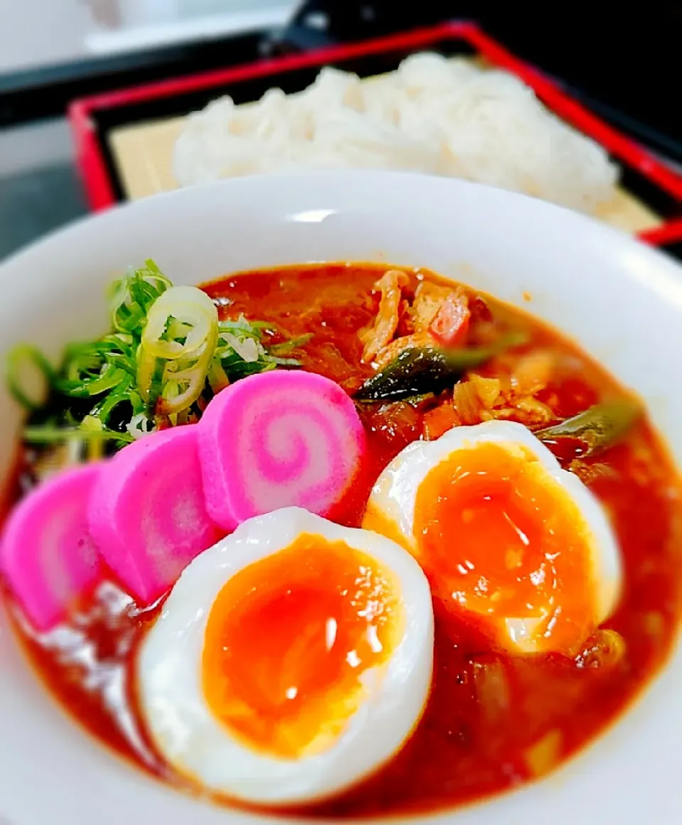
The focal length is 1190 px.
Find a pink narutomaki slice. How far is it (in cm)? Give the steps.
Position in the image: (153, 512)
Endpoints: (139, 603), (164, 430)
Apparent span = sqrt((164 - 139)^2 + (603 - 430)^2) = 175 px
Actual span: about 3.1 cm
Distance from the camera = focal length * actual span / apparent span = 1190 * 3.1 / 175 = 21.1 cm
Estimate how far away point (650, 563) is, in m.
0.235
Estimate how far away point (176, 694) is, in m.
0.200
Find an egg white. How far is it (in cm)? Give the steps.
Position in the image: (214, 737)
Endpoints: (144, 715), (431, 626)
Apparent span = sqrt((431 - 144)^2 + (715 - 626)^2) = 300 px
Actual span: about 5.1 cm
Distance from the camera = focal length * actual span / apparent span = 1190 * 5.1 / 300 = 20.2 cm
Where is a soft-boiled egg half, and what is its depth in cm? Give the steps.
Position in the image: (288, 659)
Endpoints: (170, 759), (410, 557)
Apparent span = sqrt((410 - 170)^2 + (759 - 557)^2) = 314 px
Actual span: about 5.4 cm
Distance from the camera = focal length * actual span / apparent span = 1190 * 5.4 / 314 = 20.5 cm
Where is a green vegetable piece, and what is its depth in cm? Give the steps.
Position in the image: (428, 369)
Endpoints: (355, 394), (526, 338)
Apparent span = sqrt((526 - 355)^2 + (394 - 338)^2) = 180 px
Actual span: about 3.9 cm
Distance from the camera = focal length * actual span / apparent span = 1190 * 3.9 / 180 = 25.8 cm
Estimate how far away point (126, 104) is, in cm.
36.6
